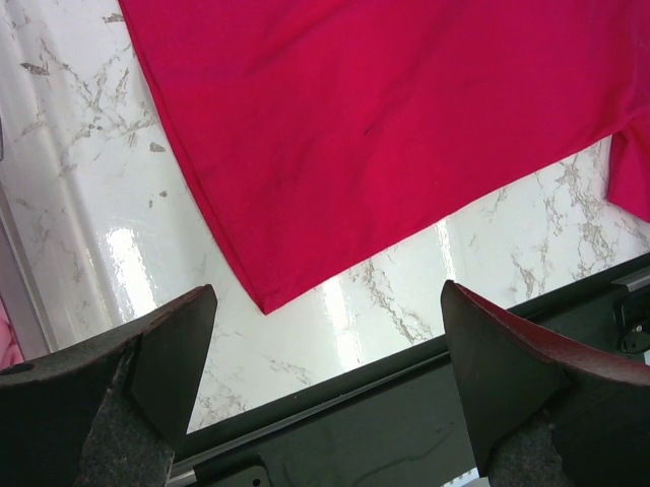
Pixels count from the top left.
How much farther than the spot at pixel (537,361) is the spot at pixel (569,244) from the camera?
34.1 cm
So how far is the spot at pixel (23,381) from the spot at pixel (156,275)?
24.6 cm
please estimate depth for the spot at pixel (364,90)
33.4 cm
What's the camera depth reading for the spot at pixel (23,381)?
6.1 cm
depth from camera for the spot at pixel (156,275)
29.4 cm
Estimate depth: the spot at pixel (413,427).
36.7 cm
For this image, determine the depth of the spot at pixel (153,28).
28.1 cm
